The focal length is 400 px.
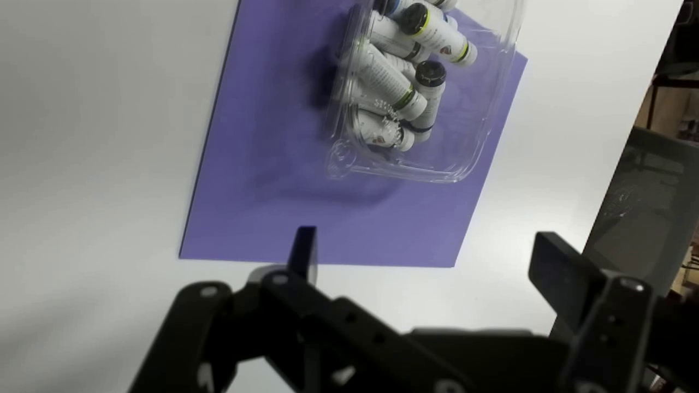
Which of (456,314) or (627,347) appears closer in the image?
(627,347)

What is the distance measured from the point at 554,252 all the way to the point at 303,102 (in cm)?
22.4

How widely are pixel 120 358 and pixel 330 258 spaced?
0.600 ft

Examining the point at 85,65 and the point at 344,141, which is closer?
the point at 85,65

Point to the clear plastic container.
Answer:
(464, 114)

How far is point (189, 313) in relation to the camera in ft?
0.324

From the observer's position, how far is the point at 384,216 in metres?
0.405

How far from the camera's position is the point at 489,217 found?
1.692ft

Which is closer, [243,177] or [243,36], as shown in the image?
[243,36]

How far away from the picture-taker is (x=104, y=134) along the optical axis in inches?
9.69

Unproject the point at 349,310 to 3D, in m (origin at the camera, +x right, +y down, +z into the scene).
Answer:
(-0.001, 0.026, 0.095)

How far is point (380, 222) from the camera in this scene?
1.326 ft

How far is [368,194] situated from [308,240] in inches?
9.62

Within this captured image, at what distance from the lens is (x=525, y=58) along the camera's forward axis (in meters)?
0.456

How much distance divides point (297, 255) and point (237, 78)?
190 millimetres

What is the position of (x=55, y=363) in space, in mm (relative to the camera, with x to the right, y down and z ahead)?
(-200, 111, 271)

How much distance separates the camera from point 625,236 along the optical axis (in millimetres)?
832

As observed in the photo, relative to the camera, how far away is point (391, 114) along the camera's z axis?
0.340 metres
